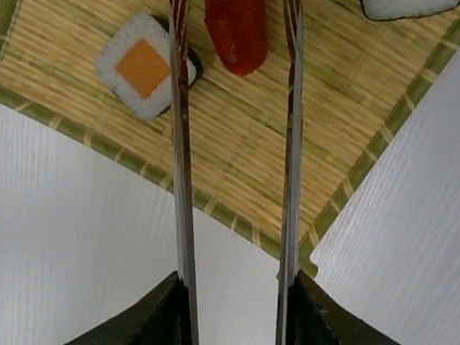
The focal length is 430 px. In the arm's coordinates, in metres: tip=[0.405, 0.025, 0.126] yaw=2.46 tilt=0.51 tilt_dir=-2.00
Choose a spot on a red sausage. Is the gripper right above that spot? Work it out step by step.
Red sausage: at (234, 10)
Going straight down, the gripper lands at: (262, 189)
Error right in the image ≈ -0.013 m
Error up in the image ≈ 0.090 m
Image right, in the arm's axes = (cos(yaw), sin(yaw)) = (cos(2.46), sin(2.46)) = (-0.777, 0.630)
Image up, in the arm's axes = (-sin(yaw), cos(yaw)) = (-0.630, -0.777)
Move = error right × image right + error up × image up = -0.013 × (-0.777, 0.630) + 0.090 × (-0.630, -0.777) = (-0.047, -0.078) m
Target = tip + move = (0.405, 0.025) + (-0.047, -0.078) = (0.358, -0.053) m
Length of the move = √((-0.047)² + (-0.078)²) = 0.091 m
Lined up (within 0.02 m)? 0.091 ≥ 0.02, so no
